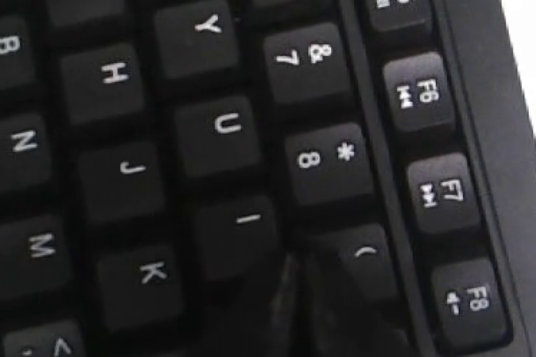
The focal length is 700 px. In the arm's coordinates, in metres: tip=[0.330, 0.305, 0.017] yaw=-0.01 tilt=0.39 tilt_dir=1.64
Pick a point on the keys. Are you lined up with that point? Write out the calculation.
Keys: pixel (102, 87)
Going straight down, the gripper lands at: (300, 332)
Error right in the picture ≈ -0.037 m
Error up in the picture ≈ 0.043 m
Picture right, in the arm's axes = (cos(yaw), sin(yaw)) = (cos(-0.01), sin(-0.01)) = (1.000, -0.010)
Picture up, in the arm's axes = (-sin(yaw), cos(yaw)) = (0.010, 1.000)
Move = error right × picture right + error up × picture up = -0.037 × (1.000, -0.010) + 0.043 × (0.010, 1.000) = (-0.037, 0.043) m
Target = tip + move = (0.330, 0.305) + (-0.037, 0.043) = (0.293, 0.348) m
Length of the move = √((-0.037)² + 0.043²) = 0.057 m
Lined up (within 0.02 m)? 0.057 ≥ 0.02, so no
